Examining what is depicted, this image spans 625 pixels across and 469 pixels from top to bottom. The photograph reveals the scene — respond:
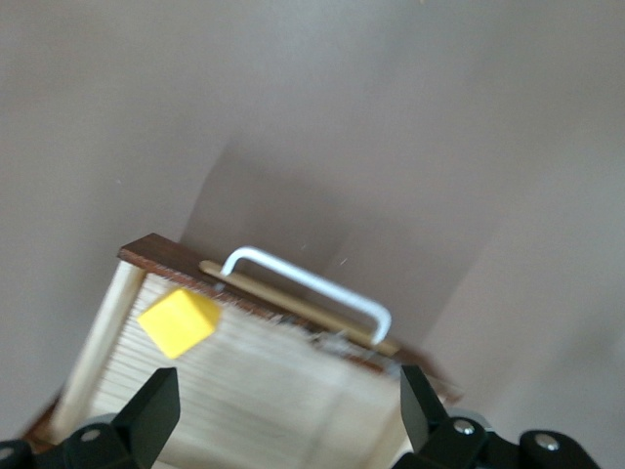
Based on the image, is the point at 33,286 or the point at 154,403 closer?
the point at 154,403

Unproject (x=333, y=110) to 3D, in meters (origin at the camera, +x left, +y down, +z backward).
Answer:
(-0.021, -0.144, -0.434)

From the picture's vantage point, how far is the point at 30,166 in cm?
43.6

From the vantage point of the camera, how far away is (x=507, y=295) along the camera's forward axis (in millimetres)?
504

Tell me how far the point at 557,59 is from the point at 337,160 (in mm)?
276

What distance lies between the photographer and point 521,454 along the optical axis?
97mm

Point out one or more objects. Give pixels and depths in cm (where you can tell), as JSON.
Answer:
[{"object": "yellow block", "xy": [178, 320], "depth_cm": 32.5}, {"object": "handle", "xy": [308, 285]}, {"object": "drawer", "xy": [265, 392], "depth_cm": 39.9}]

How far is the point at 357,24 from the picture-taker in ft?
1.348

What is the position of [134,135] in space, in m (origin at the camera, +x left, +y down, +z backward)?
(0.208, -0.116, -0.432)

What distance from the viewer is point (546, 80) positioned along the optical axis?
43.4 centimetres

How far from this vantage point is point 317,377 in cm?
39.8

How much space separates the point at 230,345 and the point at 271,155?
0.217 m

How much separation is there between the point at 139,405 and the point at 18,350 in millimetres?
516

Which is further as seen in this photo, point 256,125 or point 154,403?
point 256,125

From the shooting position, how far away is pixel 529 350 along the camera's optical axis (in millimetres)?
526

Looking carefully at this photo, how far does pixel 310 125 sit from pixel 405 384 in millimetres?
352

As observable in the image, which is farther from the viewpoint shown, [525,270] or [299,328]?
[525,270]

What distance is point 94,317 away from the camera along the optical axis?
0.489 m
